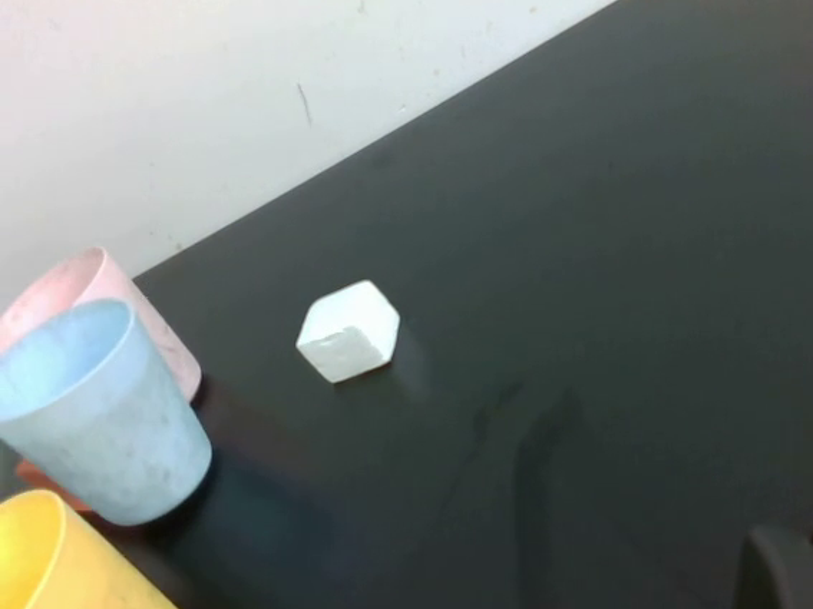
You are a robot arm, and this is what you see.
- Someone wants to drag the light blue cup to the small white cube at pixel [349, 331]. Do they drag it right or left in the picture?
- Right.
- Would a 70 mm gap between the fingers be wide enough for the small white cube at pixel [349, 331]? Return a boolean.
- True
